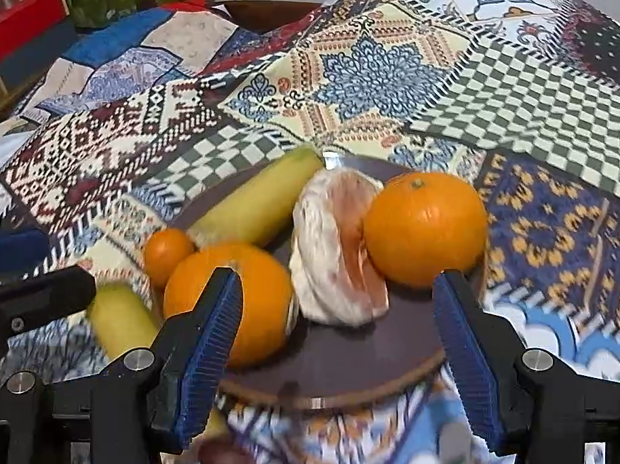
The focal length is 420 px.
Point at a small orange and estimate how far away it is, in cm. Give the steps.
Location: (423, 225)
Opposite edges: (363, 230), (486, 230)
Size in the image = 486 − 363 = 123 px
Real size ≈ 6.4 cm
Depth = focal length × real size ÷ size in the image = 420 × 6.4 ÷ 123 = 21.9 cm
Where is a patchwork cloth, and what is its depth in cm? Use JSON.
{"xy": [593, 166], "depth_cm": 27.7}
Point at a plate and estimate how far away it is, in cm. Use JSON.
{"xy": [325, 368], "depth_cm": 18.5}
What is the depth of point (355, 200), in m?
0.243
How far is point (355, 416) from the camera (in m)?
0.174
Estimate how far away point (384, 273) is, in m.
0.222
